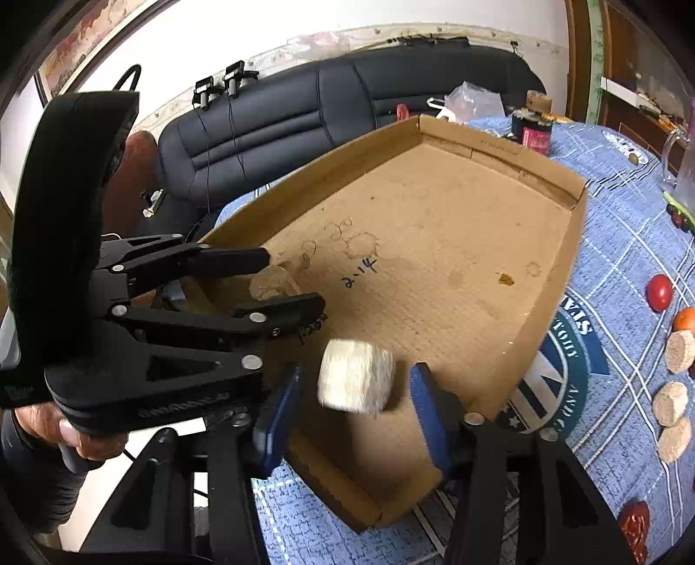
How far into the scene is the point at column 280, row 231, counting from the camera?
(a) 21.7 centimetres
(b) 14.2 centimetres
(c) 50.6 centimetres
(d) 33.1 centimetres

a

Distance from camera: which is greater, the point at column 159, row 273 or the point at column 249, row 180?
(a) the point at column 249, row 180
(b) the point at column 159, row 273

a

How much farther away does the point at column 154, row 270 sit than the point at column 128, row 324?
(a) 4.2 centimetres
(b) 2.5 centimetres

a

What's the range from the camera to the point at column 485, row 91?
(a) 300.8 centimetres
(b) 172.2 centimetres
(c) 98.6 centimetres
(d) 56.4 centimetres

d

